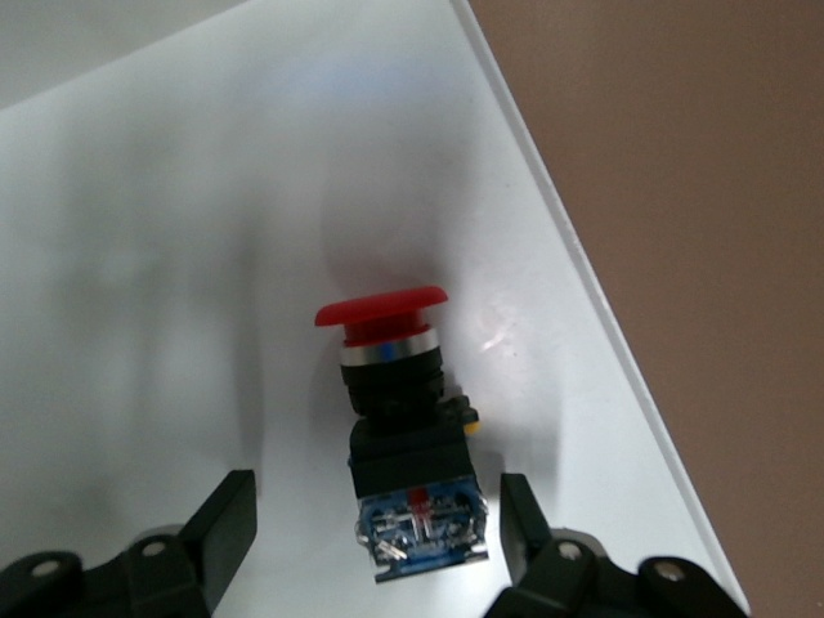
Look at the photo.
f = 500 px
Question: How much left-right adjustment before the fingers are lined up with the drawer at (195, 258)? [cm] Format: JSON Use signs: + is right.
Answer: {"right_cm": -6.2}

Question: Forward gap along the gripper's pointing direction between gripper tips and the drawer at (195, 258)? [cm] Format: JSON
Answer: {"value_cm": 1.0}

